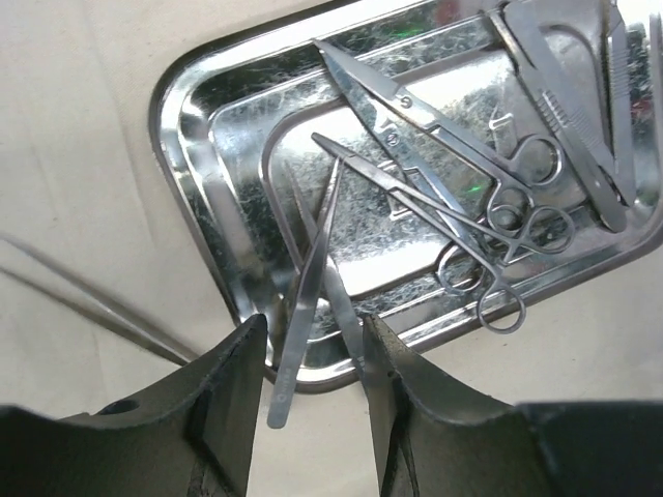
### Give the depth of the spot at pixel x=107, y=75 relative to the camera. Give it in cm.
16 centimetres

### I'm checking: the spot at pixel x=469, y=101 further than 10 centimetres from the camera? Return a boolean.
true

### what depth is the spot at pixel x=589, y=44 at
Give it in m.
0.19 metres

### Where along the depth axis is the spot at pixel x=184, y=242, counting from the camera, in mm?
180 millimetres

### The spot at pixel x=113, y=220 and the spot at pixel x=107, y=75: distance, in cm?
6 centimetres

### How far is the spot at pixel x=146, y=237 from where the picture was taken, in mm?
176 millimetres

